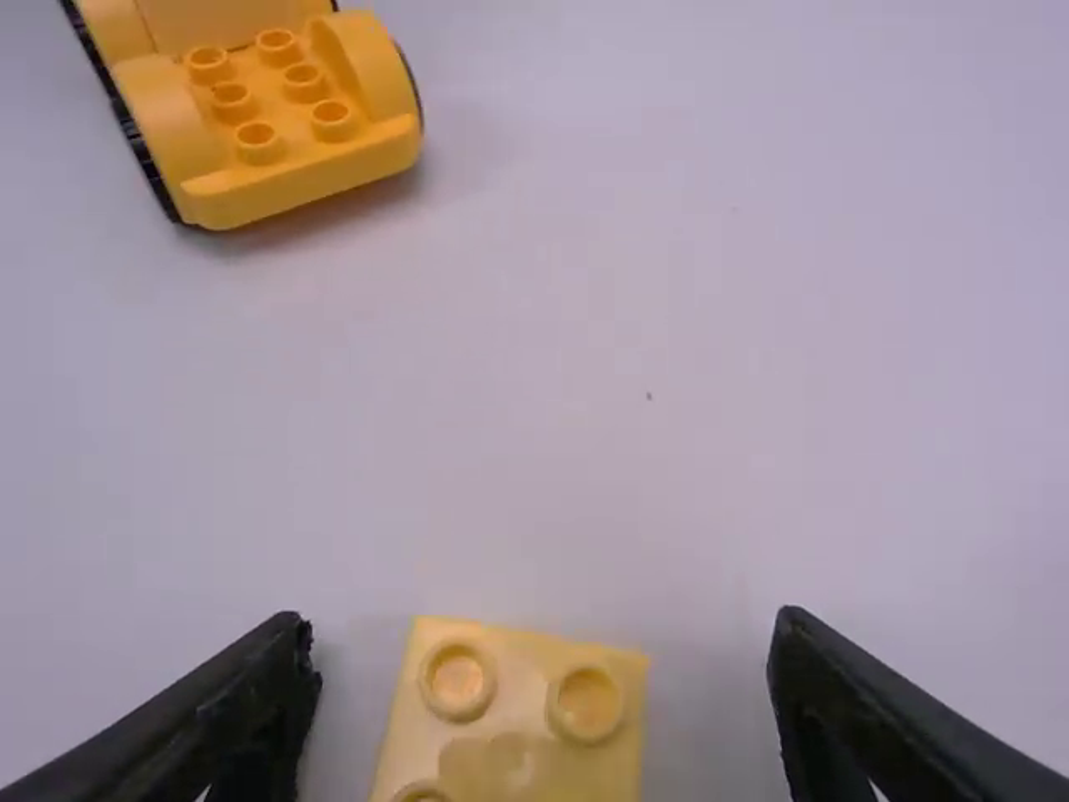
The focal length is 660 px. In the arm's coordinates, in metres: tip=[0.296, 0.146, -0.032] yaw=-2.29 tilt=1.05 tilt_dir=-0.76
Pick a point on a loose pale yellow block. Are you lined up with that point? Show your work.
Loose pale yellow block: at (521, 710)
Where the gripper would land if lowered vertically: (541, 649)
Gap right in the image ≈ -0.003 m
Gap up in the image ≈ -0.010 m
Image right, in the arm's axes = (cos(yaw), sin(yaw)) = (cos(-2.29), sin(-2.29)) = (-0.659, -0.752)
Image up, in the arm's axes = (-sin(yaw), cos(yaw)) = (0.752, -0.659)
Move = gap right × image right + gap up × image up = -0.003 × (-0.659, -0.752) + (-0.010) × (0.752, -0.659) = (-0.006, 0.009) m
Goal = tip + move = (0.296, 0.146) + (-0.006, 0.009) = (0.290, 0.155) m
Length of the move = √((-0.006)² + 0.009²) = 0.011 m
Lined up (within 0.02 m)? 0.011 < 0.02, so yes
